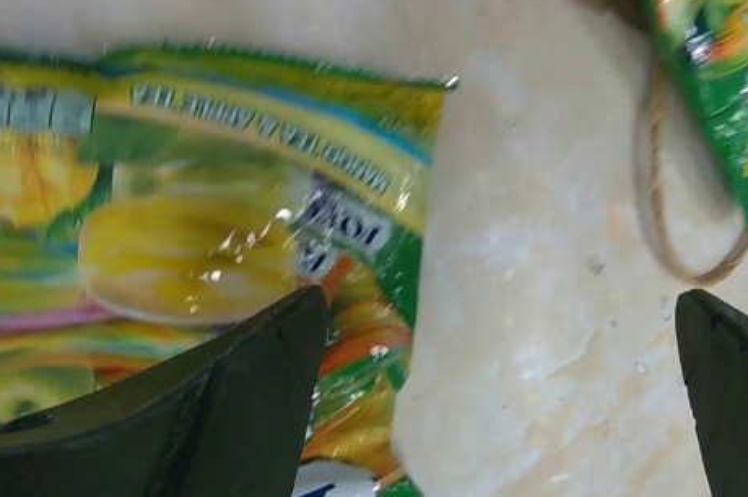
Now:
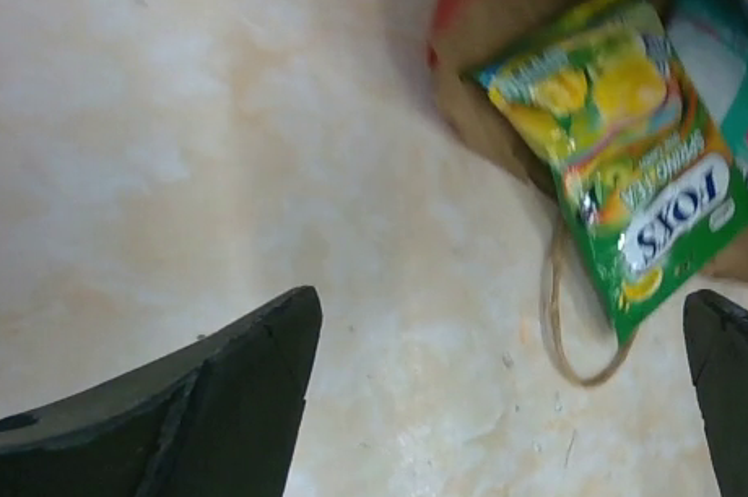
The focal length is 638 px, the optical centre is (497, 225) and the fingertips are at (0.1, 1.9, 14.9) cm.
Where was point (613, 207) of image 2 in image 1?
[735, 34]
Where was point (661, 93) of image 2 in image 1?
out of view
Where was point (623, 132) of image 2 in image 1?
out of view
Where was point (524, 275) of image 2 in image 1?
[609, 145]
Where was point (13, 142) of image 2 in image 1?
out of view
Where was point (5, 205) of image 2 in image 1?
out of view
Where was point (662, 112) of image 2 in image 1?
out of view
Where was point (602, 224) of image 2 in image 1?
[718, 62]
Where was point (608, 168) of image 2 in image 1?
out of view
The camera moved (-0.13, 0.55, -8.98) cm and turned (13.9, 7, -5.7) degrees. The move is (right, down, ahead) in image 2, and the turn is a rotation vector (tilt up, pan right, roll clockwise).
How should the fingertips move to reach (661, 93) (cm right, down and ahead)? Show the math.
Same point in image 1: out of view, so can't triangulate
Depth ~ 33.9 cm
Right of the camera = (x - centre x) * depth / focal length = (661 - 497) * 33.9 / 638 = 8.7 cm
Down from the camera = (y - centre y) * depth / focal length = (93 - 225) * 33.9 / 638 = -7.0 cm
From the fingertips = (right, down, depth) - fingertips = (8.7, -7.0, 33.9) - (0.1, 1.9, 14.9) = (8.6, -8.9, 19.0) cm
Would the fingertips close on that exact spot? no
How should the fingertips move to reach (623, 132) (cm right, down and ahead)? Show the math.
Same point in image 1: out of view, so can't triangulate
Depth ~ 32.6 cm
Right of the camera = (x - centre x) * depth / focal length = (623 - 497) * 32.6 / 638 = 6.4 cm
Down from the camera = (y - centre y) * depth / focal length = (132 - 225) * 32.6 / 638 = -4.8 cm
From the fingertips = (right, down, depth) - fingertips = (6.4, -4.8, 32.6) - (0.1, 1.9, 14.9) = (6.3, -6.7, 17.7) cm
Would the fingertips close on that exact spot? no
